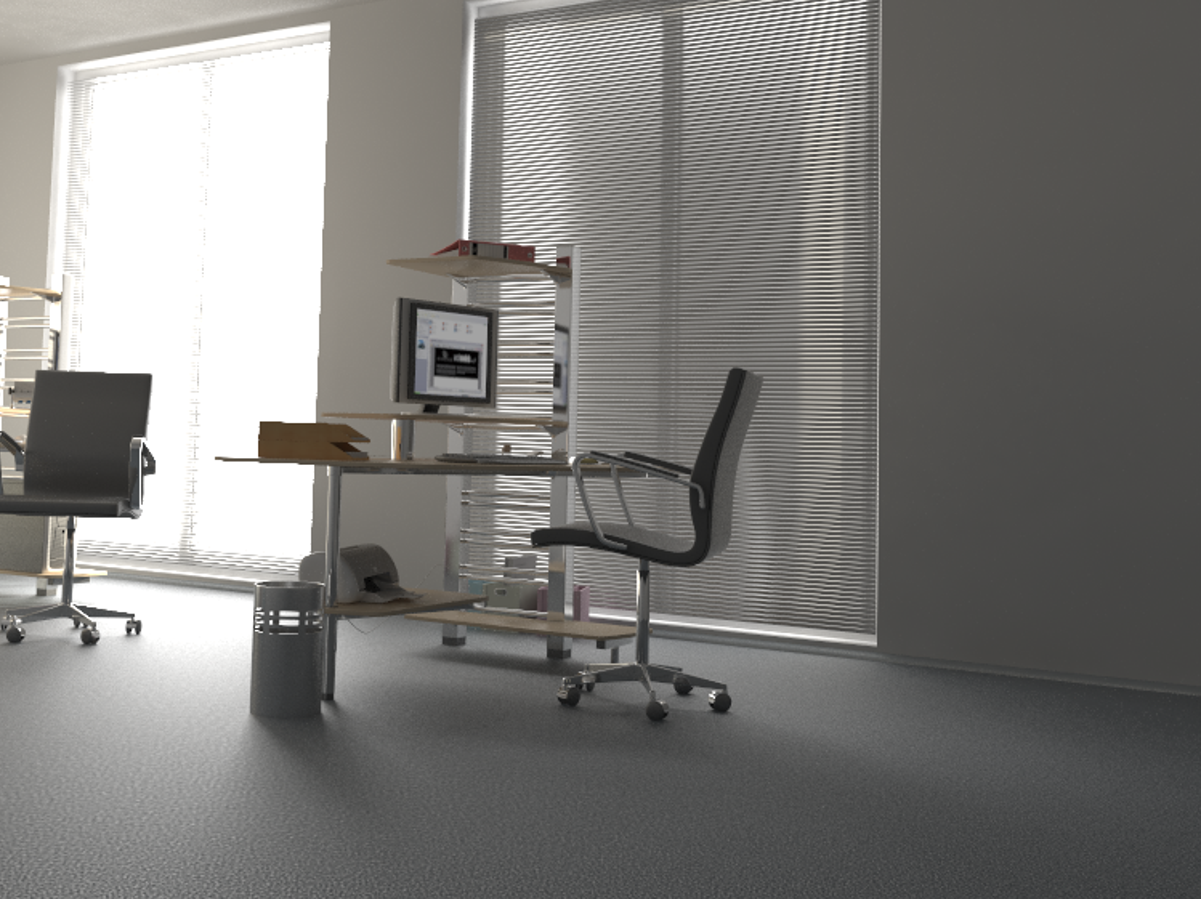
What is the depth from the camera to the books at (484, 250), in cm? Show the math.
Edges: (432, 253), (535, 260)
Real size parallel to the image plane: about 39.4 cm
Size in the image = sqrt((535 - 432)^2 + (260 - 253)^2) = 103 px
Focal length: about 1420 px
Depth = focal length * real size / size in the image = 1420 * 39.4 / 103 = 543.2 cm
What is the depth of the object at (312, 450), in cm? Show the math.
Edges: (258, 447), (367, 454)
Real size parallel to the image plane: about 35.1 cm
Size in the image = sqrt((367 - 258)^2 + (454 - 447)^2) = 109 px
Depth = focal length * real size / size in the image = 1420 * 35.1 / 109 = 457.3 cm
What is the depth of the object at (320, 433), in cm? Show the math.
Edges: (258, 436), (366, 437)
Real size parallel to the image plane: about 34.8 cm
Size in the image = sqrt((366 - 258)^2 + (437 - 436)^2) = 108 px
Depth = focal length * real size / size in the image = 1420 * 34.8 / 108 = 457.6 cm
